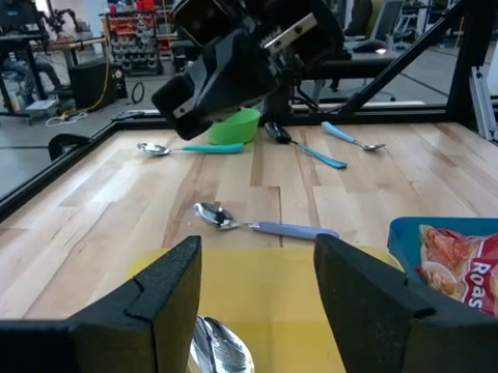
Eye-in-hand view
| the yellow tray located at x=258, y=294 height off gripper centerline, wrist view | Down by 12.9 cm. |
| fingertips to the yellow tray along approach axis | 14.6 cm. |
